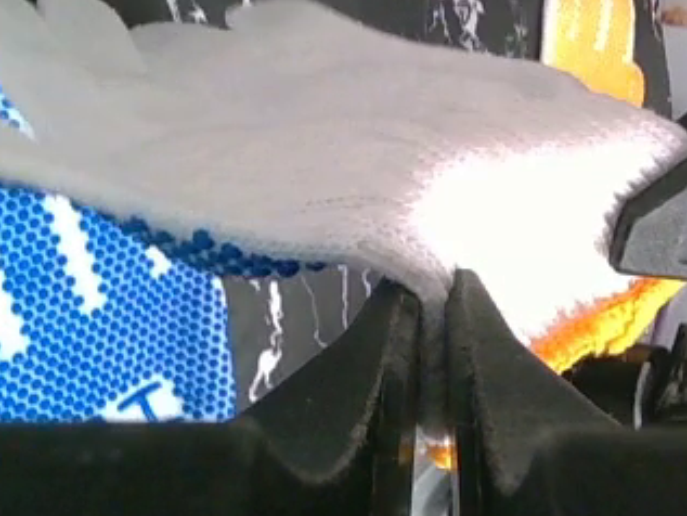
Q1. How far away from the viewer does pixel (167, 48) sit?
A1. 11.0in

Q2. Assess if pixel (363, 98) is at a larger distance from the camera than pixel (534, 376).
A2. yes

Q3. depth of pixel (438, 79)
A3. 6.5in

